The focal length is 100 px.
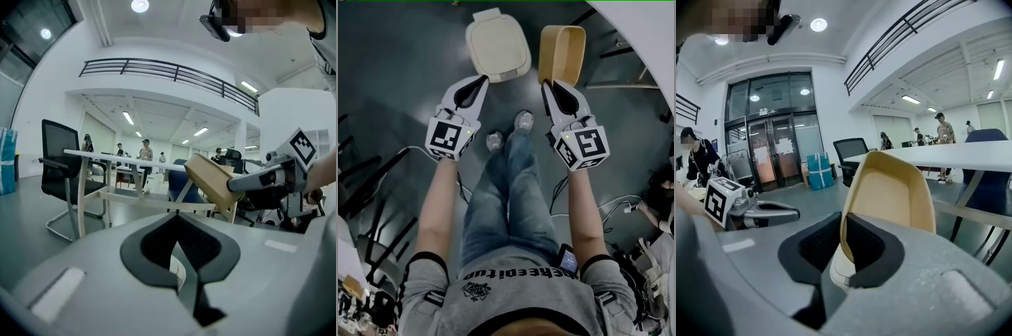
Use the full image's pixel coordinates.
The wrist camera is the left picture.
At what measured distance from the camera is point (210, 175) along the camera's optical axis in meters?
0.195

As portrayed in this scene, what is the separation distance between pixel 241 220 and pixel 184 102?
2839mm

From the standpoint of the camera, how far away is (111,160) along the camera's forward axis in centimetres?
40.4

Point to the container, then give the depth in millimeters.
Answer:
[208,178], 194 millimeters

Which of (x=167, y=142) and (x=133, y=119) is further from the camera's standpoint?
(x=167, y=142)

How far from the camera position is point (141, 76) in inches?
73.11

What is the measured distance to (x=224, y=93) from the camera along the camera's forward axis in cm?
225.8

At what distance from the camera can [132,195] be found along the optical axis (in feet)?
6.104

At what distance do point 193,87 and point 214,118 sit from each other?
1456 mm

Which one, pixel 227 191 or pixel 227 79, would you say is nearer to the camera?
pixel 227 191

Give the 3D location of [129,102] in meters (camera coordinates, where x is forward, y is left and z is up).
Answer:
(2.710, 1.225, 2.054)

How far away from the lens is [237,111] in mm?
2197

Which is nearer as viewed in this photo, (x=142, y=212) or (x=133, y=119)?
(x=142, y=212)

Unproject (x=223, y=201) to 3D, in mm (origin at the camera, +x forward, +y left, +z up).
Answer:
(172, -107, -66)

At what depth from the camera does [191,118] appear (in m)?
3.413

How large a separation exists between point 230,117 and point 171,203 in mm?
2945

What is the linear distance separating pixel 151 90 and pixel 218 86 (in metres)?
2.030

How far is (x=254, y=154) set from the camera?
4274 millimetres
